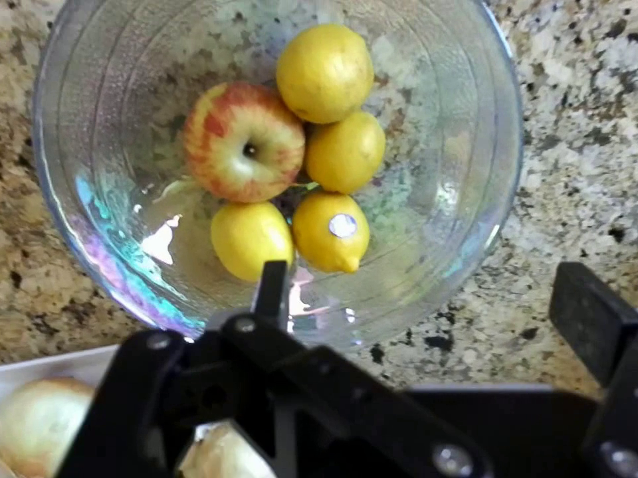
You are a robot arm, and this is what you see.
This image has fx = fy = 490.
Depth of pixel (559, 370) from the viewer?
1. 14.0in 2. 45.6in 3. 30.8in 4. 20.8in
4
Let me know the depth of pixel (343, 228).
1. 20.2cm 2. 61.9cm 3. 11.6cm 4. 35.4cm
4
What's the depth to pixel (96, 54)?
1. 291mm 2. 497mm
1
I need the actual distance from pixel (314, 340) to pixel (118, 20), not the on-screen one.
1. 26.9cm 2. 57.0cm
1
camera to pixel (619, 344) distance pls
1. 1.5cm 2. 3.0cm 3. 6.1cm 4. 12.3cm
4
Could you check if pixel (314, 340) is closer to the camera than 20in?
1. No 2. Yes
2
